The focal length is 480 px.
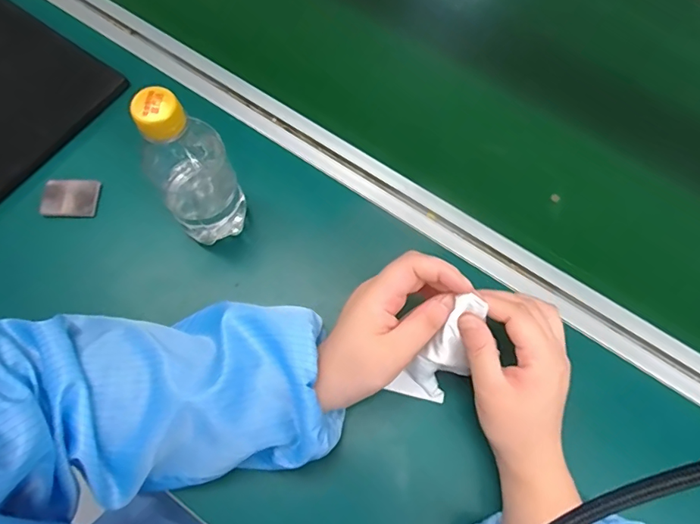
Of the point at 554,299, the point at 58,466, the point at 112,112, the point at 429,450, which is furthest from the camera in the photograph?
the point at 112,112

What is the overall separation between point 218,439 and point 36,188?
309 millimetres

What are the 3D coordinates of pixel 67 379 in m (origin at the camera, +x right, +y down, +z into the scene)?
(-0.179, 0.075, 0.306)

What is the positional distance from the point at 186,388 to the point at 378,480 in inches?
6.61

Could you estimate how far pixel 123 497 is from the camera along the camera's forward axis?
0.336 m

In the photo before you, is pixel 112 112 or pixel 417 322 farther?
pixel 112 112

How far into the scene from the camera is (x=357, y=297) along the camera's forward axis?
339 millimetres

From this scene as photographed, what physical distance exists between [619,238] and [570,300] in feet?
0.346

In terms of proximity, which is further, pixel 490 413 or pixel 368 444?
pixel 368 444

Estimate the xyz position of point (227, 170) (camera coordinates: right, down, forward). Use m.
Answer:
(-0.098, -0.073, 0.385)

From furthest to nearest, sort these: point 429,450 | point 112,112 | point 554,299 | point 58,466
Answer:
1. point 112,112
2. point 554,299
3. point 429,450
4. point 58,466

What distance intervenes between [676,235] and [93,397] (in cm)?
52.4

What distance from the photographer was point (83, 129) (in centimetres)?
48.0

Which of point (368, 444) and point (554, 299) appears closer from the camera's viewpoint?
point (368, 444)

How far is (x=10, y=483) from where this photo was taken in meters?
0.262

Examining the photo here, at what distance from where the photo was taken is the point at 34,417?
279 millimetres

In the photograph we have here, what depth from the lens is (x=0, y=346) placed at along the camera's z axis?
30.6 centimetres

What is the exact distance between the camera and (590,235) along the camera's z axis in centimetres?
49.6

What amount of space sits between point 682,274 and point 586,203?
0.360 feet

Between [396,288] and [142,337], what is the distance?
0.601 ft

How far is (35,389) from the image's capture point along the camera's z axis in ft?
1.022

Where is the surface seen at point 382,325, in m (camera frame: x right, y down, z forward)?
(0.022, 0.043, 0.326)

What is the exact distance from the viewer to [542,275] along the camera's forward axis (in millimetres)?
448
